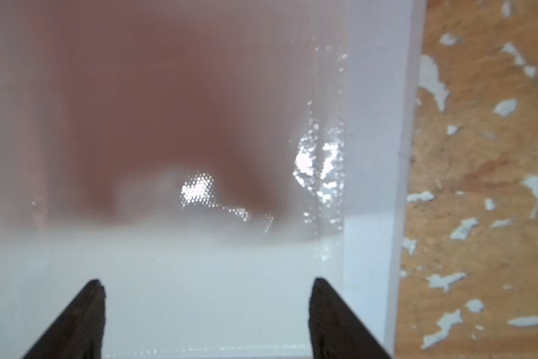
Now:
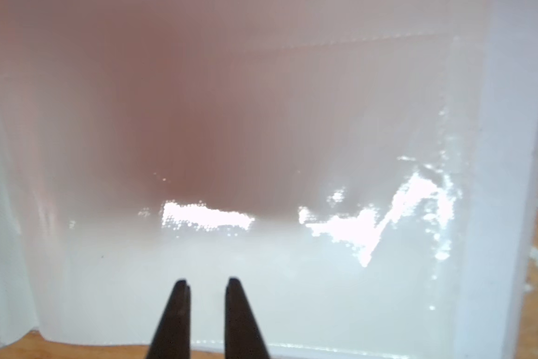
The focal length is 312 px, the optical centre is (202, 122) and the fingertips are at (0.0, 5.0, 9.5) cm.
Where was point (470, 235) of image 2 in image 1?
[349, 233]
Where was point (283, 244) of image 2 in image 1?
[179, 252]
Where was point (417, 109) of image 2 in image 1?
[290, 118]
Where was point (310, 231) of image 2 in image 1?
[203, 238]
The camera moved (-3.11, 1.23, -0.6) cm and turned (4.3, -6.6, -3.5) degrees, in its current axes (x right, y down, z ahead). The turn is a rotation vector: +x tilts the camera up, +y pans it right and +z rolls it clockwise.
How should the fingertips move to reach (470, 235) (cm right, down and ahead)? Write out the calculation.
Same point in image 1: (349, 233)
Lens distortion: small
With the camera's turn undone = (349, 233) rotated by (-4.3, 6.6, 3.5) degrees = (393, 279)
Parallax in x = 393 − 470 = -77 px
Pixels from centre = 393 − 202 = 191 px
Depth = (focal length × move right − pixels from centre × move ahead) / parallax = (312 × (-3.11) − 191 × (-0.6)) / (-77) = (-970.32 − (-114.6)) / (-77) = -855.72 / (-77) = 11.1 cm
Right of the camera ≈ 9.6 cm
Down from the camera ≈ 3.8 cm
From the fingertips = (right, down, depth) − fingertips = (9.6, 3.8, 11.1) − (0.0, 5.0, 9.5) = (9.6, -1.2, 1.6) cm
Would closing now pinch that exact spot? no
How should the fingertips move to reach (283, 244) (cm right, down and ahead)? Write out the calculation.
Same point in image 1: (179, 252)
Lens distortion: small
With the camera's turn undone = (179, 252) rotated by (-4.3, 6.6, 3.5) degrees = (206, 279)
Parallax in x = 206 − 283 = -77 px
Pixels from centre = 206 − 202 = 4 px
Depth = (focal length × move right − pixels from centre × move ahead) / parallax = (312 × (-3.11) − 4 × (-0.6)) / (-77) = (-970.32 − (-2.4)) / (-77) = -967.92 / (-77) = 12.6 cm
Right of the camera ≈ 3.3 cm
Down from the camera ≈ 4.6 cm
From the fingertips = (right, down, depth) − fingertips = (3.3, 4.6, 12.6) − (0.0, 5.0, 9.5) = (3.3, -0.4, 3.1) cm
Would closing now pinch that exact spot? no
